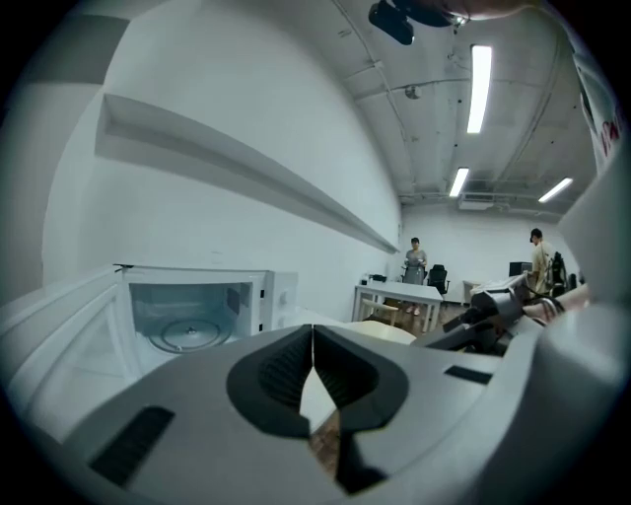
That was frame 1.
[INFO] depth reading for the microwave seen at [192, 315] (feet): 1.4
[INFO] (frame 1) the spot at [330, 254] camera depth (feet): 4.2
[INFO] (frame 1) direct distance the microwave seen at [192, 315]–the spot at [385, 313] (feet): 10.2
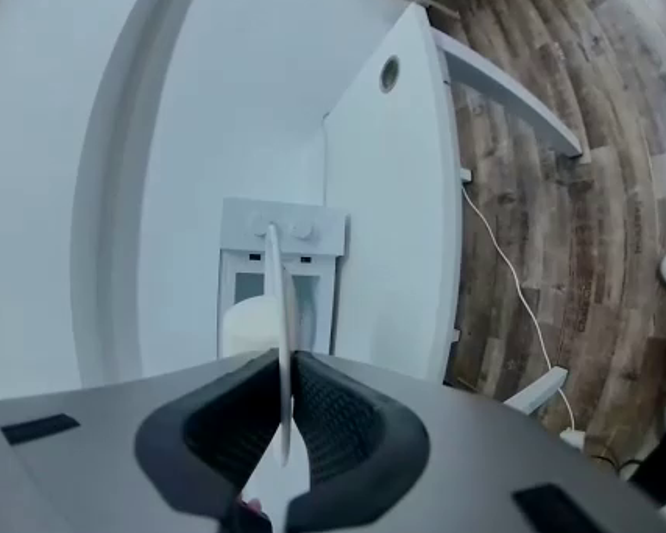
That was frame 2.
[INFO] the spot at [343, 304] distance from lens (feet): 1.6
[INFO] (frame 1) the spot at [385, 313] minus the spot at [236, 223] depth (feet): 6.8
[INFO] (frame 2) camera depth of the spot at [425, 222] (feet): 0.9
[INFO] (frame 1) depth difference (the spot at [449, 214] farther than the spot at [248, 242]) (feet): 8.4
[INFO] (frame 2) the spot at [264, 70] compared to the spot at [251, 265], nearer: spot at [251, 265]
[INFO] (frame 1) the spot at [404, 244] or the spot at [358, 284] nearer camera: spot at [358, 284]
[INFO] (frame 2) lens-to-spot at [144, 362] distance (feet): 2.2
